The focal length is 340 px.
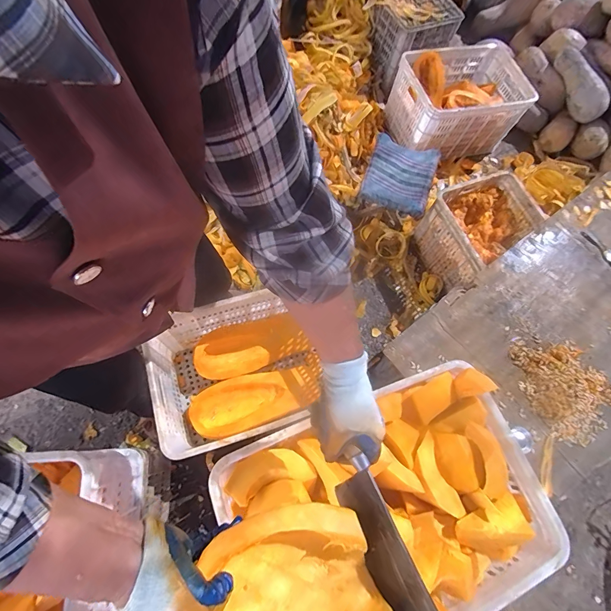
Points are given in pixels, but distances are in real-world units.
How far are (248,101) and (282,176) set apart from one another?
0.227ft

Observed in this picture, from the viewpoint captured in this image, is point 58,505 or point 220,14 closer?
point 220,14

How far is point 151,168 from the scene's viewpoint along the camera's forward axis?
0.180 m

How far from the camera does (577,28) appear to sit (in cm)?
159.0

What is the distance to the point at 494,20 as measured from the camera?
6.049 feet

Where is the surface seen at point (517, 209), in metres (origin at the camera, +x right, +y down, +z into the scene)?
(0.807, -0.367, 1.296)

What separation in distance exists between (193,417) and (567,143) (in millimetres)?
2096

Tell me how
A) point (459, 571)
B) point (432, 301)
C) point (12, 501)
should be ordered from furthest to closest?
point (432, 301), point (459, 571), point (12, 501)

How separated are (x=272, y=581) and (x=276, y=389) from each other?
709 millimetres

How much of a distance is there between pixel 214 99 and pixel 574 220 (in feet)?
4.747

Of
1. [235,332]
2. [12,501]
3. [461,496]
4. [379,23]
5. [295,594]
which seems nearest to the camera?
[12,501]

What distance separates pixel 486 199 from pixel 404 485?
3.785ft

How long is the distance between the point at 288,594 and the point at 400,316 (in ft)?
3.421

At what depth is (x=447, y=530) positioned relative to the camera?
1.917 feet

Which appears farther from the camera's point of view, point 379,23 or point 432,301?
point 379,23

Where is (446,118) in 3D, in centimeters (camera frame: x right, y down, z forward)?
(56.9, -75.3, 137.5)

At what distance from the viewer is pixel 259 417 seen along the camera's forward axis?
3.393 feet

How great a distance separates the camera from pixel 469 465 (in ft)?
1.988

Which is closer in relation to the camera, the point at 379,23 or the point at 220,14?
the point at 220,14

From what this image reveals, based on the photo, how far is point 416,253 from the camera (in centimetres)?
142.9

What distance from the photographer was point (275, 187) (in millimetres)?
276

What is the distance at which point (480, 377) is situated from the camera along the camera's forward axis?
2.022 ft

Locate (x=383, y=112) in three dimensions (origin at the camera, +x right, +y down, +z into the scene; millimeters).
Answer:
(380, -940, 1661)
